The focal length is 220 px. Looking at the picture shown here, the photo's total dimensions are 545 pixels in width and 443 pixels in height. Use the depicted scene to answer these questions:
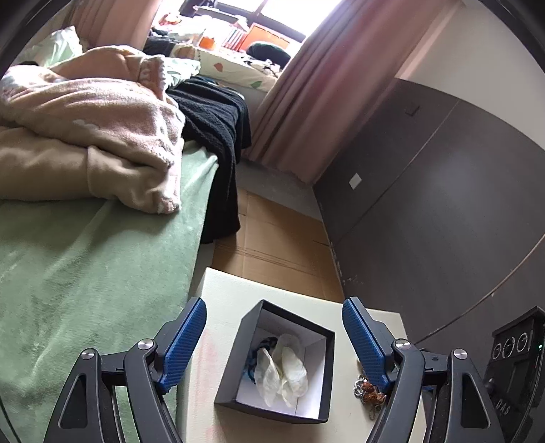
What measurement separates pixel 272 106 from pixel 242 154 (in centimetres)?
41.6

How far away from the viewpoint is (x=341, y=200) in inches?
55.10

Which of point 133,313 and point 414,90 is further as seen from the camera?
point 414,90

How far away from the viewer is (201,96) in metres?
0.824

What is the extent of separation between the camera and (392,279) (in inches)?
32.92

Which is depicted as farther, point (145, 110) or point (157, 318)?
point (145, 110)

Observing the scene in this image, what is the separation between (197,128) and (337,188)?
1172mm

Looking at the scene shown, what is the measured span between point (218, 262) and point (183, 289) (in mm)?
615

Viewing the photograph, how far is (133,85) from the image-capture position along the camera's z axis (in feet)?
1.018

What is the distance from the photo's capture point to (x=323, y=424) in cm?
18.4

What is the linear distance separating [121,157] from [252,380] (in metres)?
0.341

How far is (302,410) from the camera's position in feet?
0.586

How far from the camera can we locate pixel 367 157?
128.3 centimetres

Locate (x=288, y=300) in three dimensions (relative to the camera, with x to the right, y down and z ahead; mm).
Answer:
(25, 118, 315)

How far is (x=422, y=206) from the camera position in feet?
2.666

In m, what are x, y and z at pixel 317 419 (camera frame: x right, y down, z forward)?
(0.044, 0.186, 0.142)

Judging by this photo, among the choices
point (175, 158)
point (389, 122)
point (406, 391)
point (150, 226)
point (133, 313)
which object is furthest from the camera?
point (389, 122)

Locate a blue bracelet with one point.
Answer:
[252,353]
